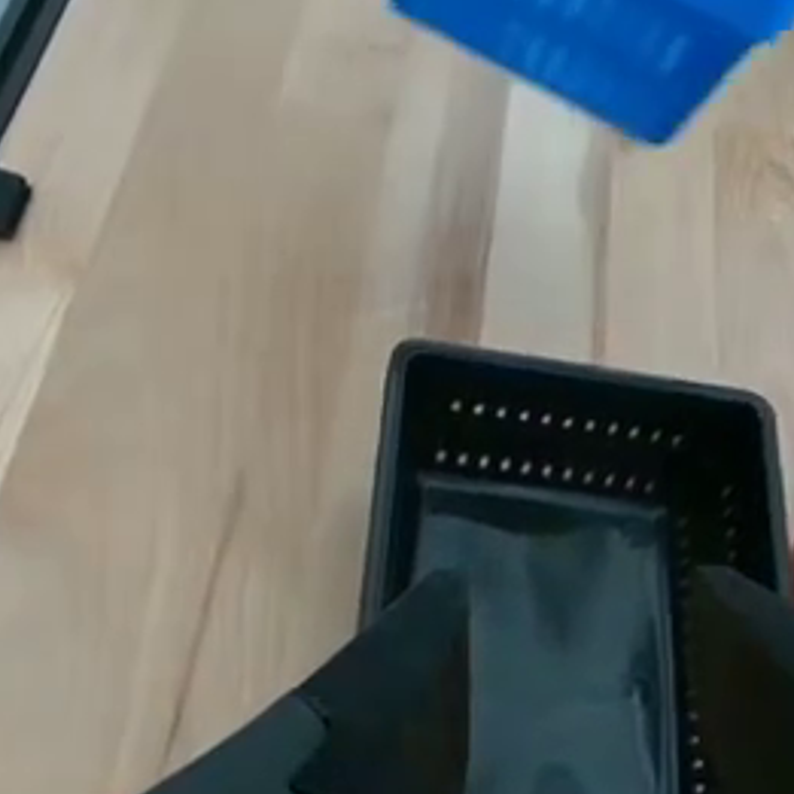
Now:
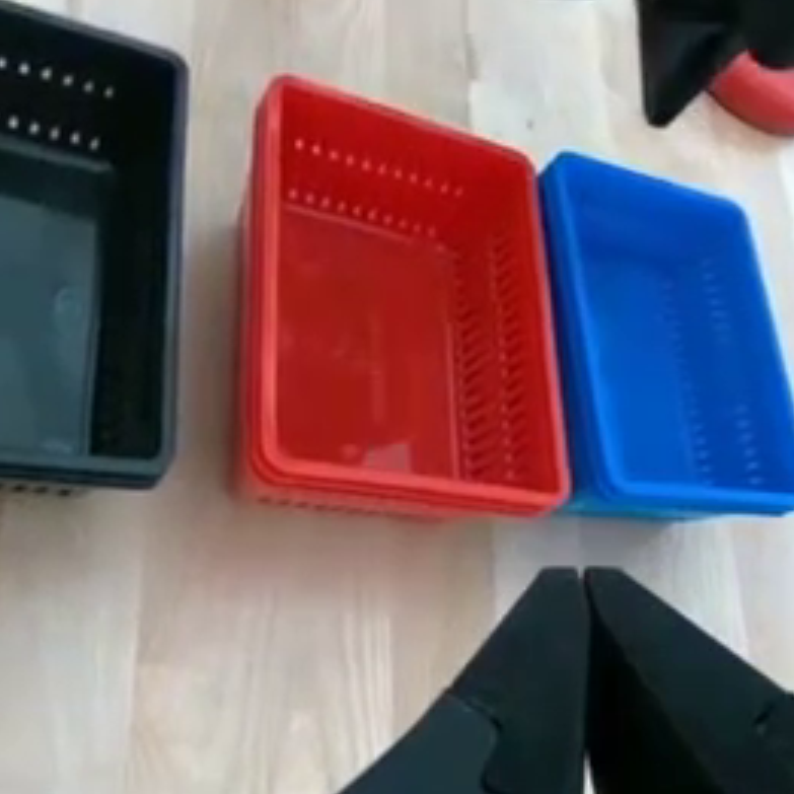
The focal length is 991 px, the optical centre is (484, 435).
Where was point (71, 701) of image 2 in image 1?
out of view
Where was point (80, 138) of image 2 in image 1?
[635, 483]
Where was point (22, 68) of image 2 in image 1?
[588, 425]
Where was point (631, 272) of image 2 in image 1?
out of view
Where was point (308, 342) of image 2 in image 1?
out of view
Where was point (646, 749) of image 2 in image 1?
on the gripper
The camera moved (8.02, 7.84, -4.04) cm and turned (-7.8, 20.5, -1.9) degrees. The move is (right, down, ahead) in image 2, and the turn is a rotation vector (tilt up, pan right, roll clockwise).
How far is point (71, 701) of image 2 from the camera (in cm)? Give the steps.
In image 1: out of view, so can't triangulate
Depth by eye ≈ 30.5 cm
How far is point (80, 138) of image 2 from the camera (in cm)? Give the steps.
In image 1: (635, 483)
Lens distortion: small
Without the rotation = (635, 483) rotated by (7.8, -20.5, 1.9) degrees = (276, 345)
Parallax in y = 345 - 138 = 207 px
Pixels from centre = 345 - 435 = -90 px
Depth = (focal length × move down - pixels from centre × move ahead) / parallax = (991 × 7.84 - (-90) × (-4.04)) / 207 = (7769.44 - 363.6) / 207 = 7405.84 / 207 = 35.8 cm
